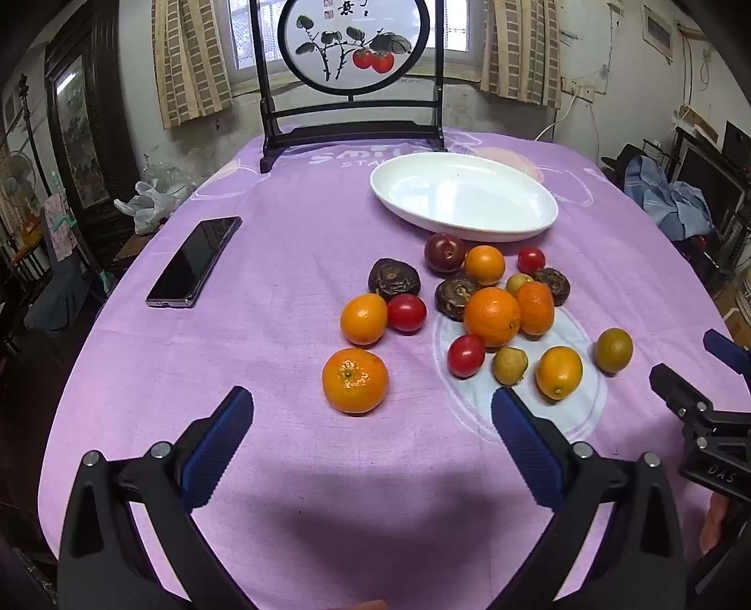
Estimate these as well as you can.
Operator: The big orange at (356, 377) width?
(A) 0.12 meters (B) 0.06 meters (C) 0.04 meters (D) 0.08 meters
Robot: C
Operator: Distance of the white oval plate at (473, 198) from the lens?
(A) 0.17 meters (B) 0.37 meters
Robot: B
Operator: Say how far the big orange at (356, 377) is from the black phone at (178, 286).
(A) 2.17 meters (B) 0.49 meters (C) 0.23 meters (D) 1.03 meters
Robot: C
